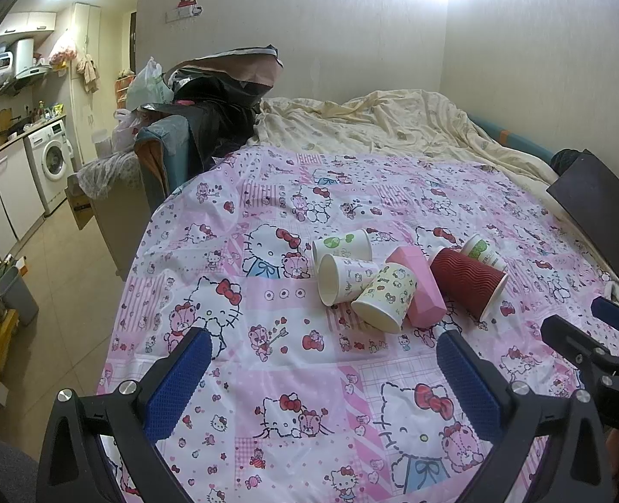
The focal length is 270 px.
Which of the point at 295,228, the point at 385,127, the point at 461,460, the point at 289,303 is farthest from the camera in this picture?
the point at 385,127

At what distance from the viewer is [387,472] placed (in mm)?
178

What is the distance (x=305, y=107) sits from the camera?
4.550 feet

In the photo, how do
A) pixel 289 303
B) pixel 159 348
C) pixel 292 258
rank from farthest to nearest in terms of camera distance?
pixel 292 258 > pixel 289 303 > pixel 159 348

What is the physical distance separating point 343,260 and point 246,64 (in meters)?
1.101

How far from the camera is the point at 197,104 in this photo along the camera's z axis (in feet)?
2.692

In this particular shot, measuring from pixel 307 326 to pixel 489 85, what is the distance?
5.364 ft

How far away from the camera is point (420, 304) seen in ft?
1.058

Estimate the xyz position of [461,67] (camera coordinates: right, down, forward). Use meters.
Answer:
(0.966, -1.205, 1.201)

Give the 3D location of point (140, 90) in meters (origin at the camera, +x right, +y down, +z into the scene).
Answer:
(-0.720, -0.671, 0.793)

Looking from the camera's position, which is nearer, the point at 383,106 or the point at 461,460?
the point at 461,460

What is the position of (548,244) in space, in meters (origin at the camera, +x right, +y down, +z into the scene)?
(0.640, -0.021, 0.498)

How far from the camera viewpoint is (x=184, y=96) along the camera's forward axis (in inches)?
35.96

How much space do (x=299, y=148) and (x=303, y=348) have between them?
83.0 centimetres

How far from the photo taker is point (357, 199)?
612mm

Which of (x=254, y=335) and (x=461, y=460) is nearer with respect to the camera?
(x=461, y=460)

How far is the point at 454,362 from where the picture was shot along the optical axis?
86mm

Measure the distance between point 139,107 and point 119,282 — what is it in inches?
33.70

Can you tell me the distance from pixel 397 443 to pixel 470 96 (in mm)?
1774

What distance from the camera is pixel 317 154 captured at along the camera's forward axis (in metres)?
0.916

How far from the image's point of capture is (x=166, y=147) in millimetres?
455

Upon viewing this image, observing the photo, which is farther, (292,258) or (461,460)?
(292,258)

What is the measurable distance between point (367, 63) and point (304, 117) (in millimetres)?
623
